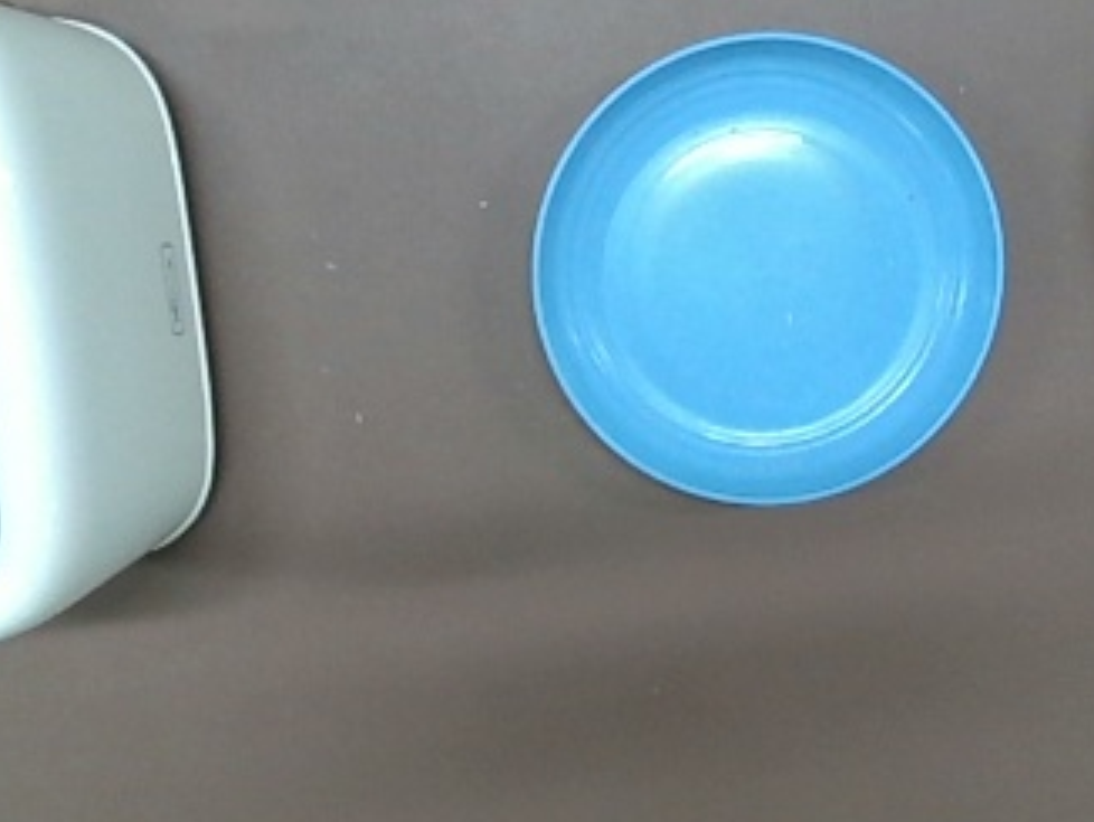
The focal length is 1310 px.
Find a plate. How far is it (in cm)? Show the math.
Pixel: (770, 239)
Endpoints: (768, 35), (768, 504)
Span in the image = 504 - 35 = 469 px
True span ≈ 19.9 cm
Depth = focal length * true span / span in the image = 1310 * 19.9 / 469 = 55.6 cm
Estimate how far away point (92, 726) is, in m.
0.60
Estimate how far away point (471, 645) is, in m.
0.60
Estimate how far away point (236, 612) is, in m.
0.60
